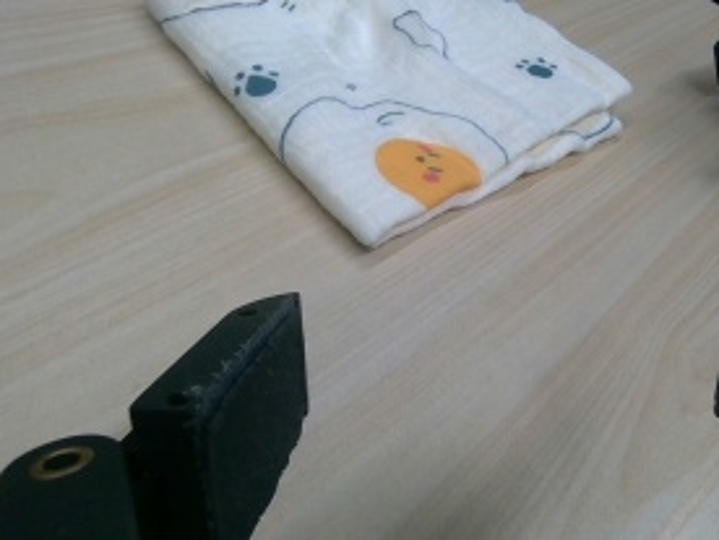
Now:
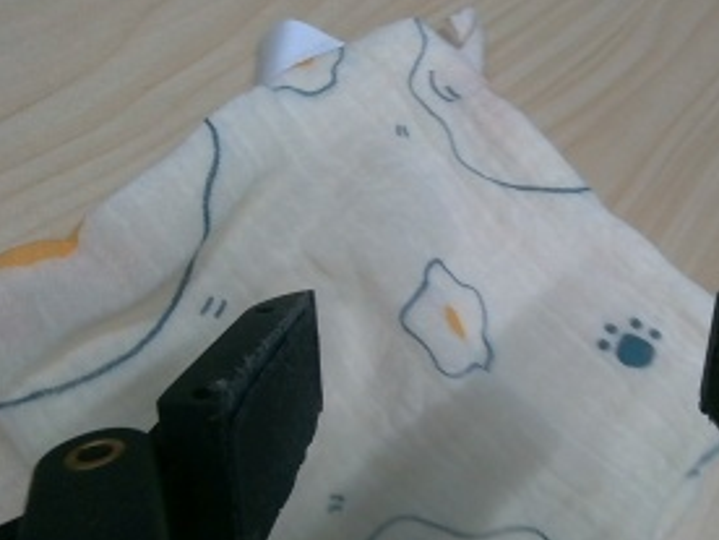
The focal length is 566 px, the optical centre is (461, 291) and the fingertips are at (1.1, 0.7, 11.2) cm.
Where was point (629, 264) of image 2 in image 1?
[538, 35]
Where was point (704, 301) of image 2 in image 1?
[591, 59]
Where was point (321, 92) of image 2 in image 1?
out of view
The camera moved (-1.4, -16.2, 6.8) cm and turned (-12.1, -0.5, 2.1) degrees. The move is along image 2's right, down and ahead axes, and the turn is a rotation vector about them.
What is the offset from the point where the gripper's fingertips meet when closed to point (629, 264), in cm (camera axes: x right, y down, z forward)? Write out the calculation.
Same point in image 1: (538, 35)
Lens distortion: small
With the camera's turn undone = (538, 35) rotated by (12.1, 0.5, -2.1) degrees = (541, -131)
Shift in y = -131 − 264 = -395 px
Pixels from centre = -131 − 291 = -422 px
Depth = (focal length × move down − pixels from centre × move ahead) / shift = (566 × (-16.2) − (-422) × 6.8) / (-395) = (-9169.2 − (-2869.6)) / (-395) = -6299.6 / (-395) = 15.9 cm
Right of the camera = (x − centre x) × depth / focal length = (629 − 461) × 15.9 / 566 = 4.7 cm
Down from the camera = (y − centre y) × depth / focal length = (264 − 291) × 15.9 / 566 = -0.8 cm
From the fingertips = (right, down, depth) − fingertips = (4.7, -0.8, 15.9) − (1.1, 0.7, 11.2) = (3.6, -1.5, 4.7) cm
Would closing now pinch that exact spot? no
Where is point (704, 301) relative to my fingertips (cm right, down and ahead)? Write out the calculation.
Same point in image 1: (591, 59)
Lens distortion: small
With the camera's turn undone = (591, 59) rotated by (12.1, 0.5, -2.1) degrees = (600, -103)
Shift in y = -103 − 301 = -404 px
Pixels from centre = -103 − 291 = -394 px
Depth = (focal length × move down − pixels from centre × move ahead) / shift = (566 × (-16.2) − (-394) × 6.8) / (-404) = (-9169.2 − (-2679.2)) / (-404) = -6490 / (-404) = 16.1 cm
Right of the camera = (x − centre x) × depth / focal length = (704 − 461) × 16.1 / 566 = 6.9 cm
Down from the camera = (y − centre y) × depth / focal length = (301 − 291) × 16.1 / 566 = 0.3 cm
From the fingertips = (right, down, depth) − fingertips = (6.9, 0.3, 16.1) − (1.1, 0.7, 11.2) = (5.8, -0.4, 4.9) cm
Would closing now pinch that exact spot? no
